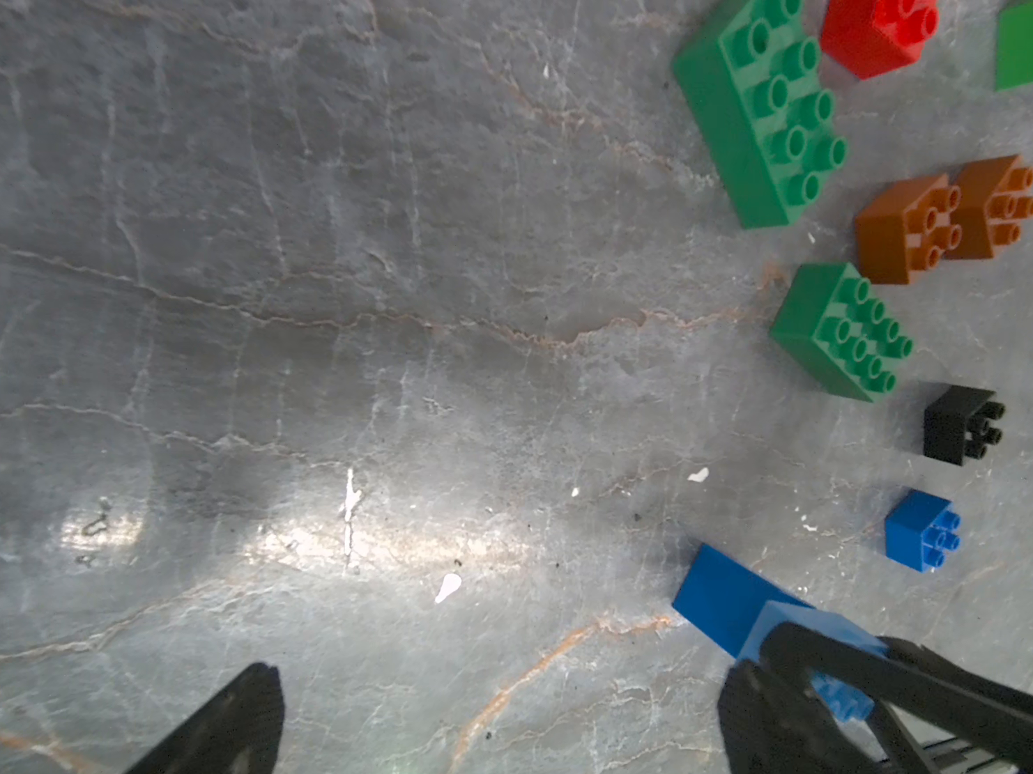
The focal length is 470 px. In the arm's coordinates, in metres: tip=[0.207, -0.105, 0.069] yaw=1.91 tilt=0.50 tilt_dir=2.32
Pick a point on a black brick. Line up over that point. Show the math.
Black brick: at (960, 426)
Where the gripper would land: (410, 535)
Offset right in the image ~ 0.310 m
Offset up in the image ~ -0.003 m
Image right, in the arm's axes = (cos(yaw), sin(yaw)) = (cos(1.91), sin(1.91)) = (-0.333, 0.943)
Image up, in the arm's axes = (-sin(yaw), cos(yaw)) = (-0.943, -0.333)
Move = offset right * image right + offset up * image up = 0.310 * (-0.333, 0.943) + (-0.003) * (-0.943, -0.333) = (-0.100, 0.293) m
Target = tip + move = (0.207, -0.105) + (-0.100, 0.293) = (0.107, 0.188) m
Length of the move = sqrt((-0.100)**2 + 0.293**2) = 0.310 m
Lined up already (within 0.02 m)? 0.310 >= 0.02, so no
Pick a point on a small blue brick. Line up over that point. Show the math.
Small blue brick: at (921, 529)
Where the gripper would land: (410, 535)
Offset right in the image ~ 0.293 m
Offset up in the image ~ -0.060 m
Image right, in the arm's axes = (cos(yaw), sin(yaw)) = (cos(1.91), sin(1.91)) = (-0.333, 0.943)
Image up, in the arm's axes = (-sin(yaw), cos(yaw)) = (-0.943, -0.333)
Move = offset right * image right + offset up * image up = 0.293 * (-0.333, 0.943) + (-0.060) * (-0.943, -0.333) = (-0.041, 0.296) m
Target = tip + move = (0.207, -0.105) + (-0.041, 0.296) = (0.166, 0.191) m
Length of the move = sqrt((-0.041)**2 + 0.296**2) = 0.299 m
Lined up already (within 0.02 m)? 0.299 >= 0.02, so no
